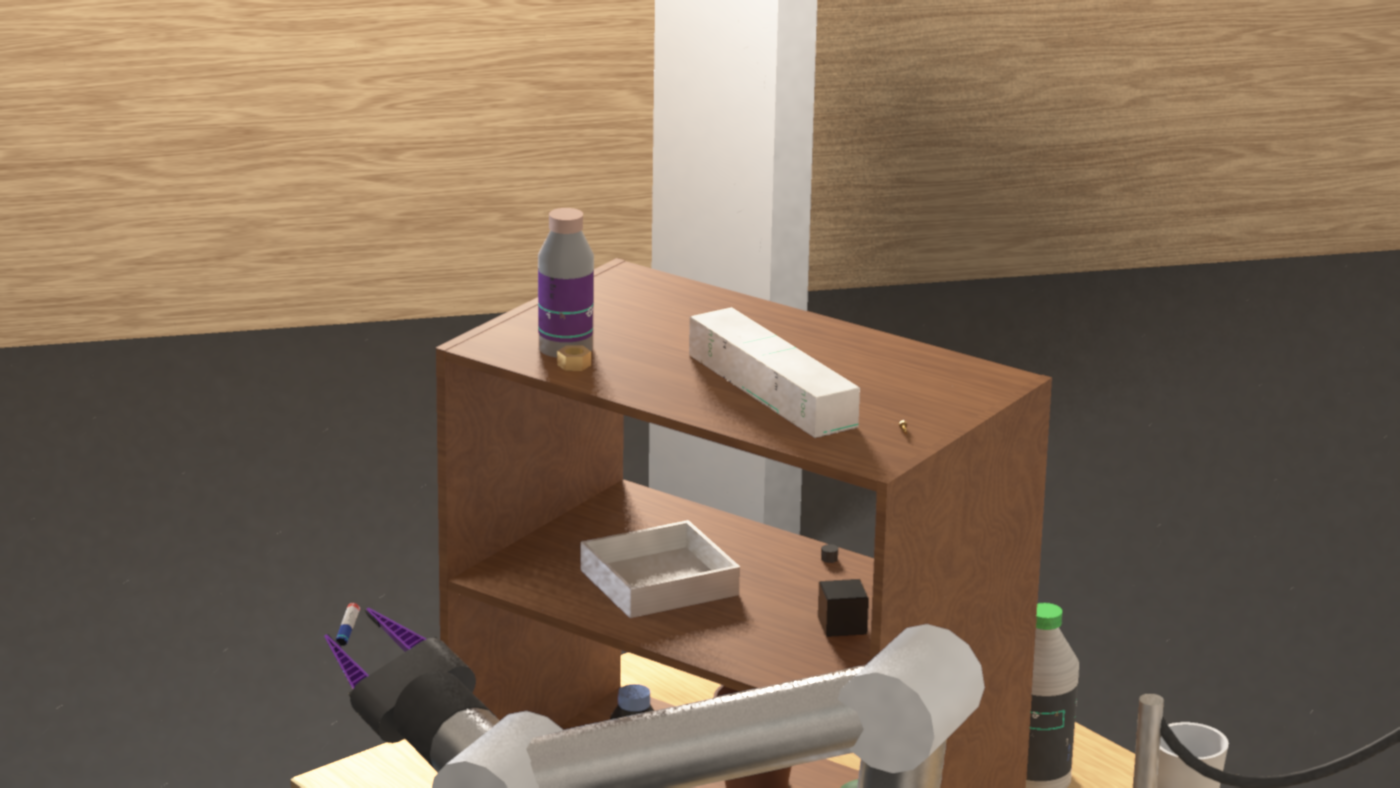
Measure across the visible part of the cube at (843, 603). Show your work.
Real size ≈ 4.9 cm
Endpoints: (843, 580), (843, 635)
Size in pixels = 635 - 580 = 55 px
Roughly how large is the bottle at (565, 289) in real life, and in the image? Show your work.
Real size ≈ 12.3 cm
Endpoints: (565, 208), (565, 345)
Size in pixels = 345 - 208 = 137 px
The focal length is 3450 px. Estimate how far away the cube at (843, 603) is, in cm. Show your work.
Depth = focal length × real size / size in pixels = 3450 × 4.9 / 55 = 307.4 cm
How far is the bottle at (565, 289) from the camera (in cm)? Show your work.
Depth = focal length × real size / size in pixels = 3450 × 12.3 / 137 = 309.7 cm
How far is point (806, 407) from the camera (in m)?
2.922
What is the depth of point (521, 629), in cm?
329.5
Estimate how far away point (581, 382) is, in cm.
302.0
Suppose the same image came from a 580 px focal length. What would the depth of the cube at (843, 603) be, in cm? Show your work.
Depth = focal length × real size / size in pixels = 580 × 4.9 / 55 = 51.7 cm
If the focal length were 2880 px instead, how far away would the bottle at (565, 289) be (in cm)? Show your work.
Depth = focal length × real size / size in pixels = 2880 × 12.3 / 137 = 258.6 cm
